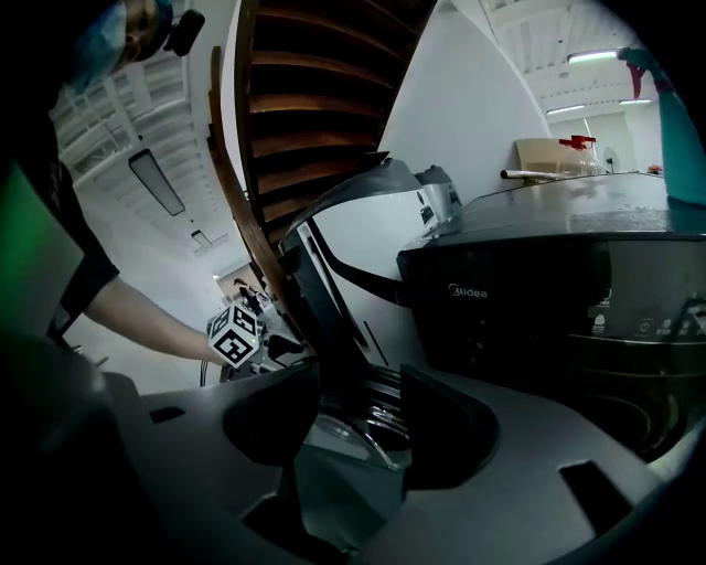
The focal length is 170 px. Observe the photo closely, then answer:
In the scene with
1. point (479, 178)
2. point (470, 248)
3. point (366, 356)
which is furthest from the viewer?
point (479, 178)

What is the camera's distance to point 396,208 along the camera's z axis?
1.497ft

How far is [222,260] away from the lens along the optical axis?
10.439 feet

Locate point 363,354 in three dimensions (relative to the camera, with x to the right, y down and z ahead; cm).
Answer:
(3.3, 32.7, 74.5)

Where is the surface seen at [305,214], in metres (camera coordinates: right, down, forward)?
(-0.187, -0.257, 0.567)

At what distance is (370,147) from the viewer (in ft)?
4.34

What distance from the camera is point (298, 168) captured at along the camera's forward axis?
1132mm

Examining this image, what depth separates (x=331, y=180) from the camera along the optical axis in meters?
1.43

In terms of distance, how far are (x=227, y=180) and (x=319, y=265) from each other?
1.27 meters

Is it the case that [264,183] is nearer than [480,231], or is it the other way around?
[480,231]

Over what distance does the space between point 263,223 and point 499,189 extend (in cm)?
190.3

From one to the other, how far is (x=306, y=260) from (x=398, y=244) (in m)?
0.39

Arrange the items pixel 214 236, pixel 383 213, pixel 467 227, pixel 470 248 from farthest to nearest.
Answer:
pixel 214 236
pixel 383 213
pixel 467 227
pixel 470 248

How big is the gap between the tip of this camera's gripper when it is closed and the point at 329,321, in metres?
0.72

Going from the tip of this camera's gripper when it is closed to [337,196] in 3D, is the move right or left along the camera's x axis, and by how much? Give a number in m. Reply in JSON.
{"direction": "left", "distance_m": 0.052}

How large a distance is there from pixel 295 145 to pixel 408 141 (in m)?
0.94

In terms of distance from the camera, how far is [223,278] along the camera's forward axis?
3.26m

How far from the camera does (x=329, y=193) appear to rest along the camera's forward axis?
507mm

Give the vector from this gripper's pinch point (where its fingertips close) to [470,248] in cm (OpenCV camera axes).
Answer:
(12.2, -9.0, 4.0)

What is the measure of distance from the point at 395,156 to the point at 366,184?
1.28m

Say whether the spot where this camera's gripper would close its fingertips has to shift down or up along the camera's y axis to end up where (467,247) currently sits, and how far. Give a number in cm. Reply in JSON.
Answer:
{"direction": "up", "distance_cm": 9.1}

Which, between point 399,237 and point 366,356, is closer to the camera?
point 399,237

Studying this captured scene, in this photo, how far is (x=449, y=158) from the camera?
1.03m

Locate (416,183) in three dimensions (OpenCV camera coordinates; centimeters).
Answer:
(23.0, -38.8, 56.0)

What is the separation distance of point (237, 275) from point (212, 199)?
190.3 centimetres

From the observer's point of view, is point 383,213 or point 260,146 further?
point 260,146

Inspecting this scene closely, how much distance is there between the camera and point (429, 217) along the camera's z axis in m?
0.55
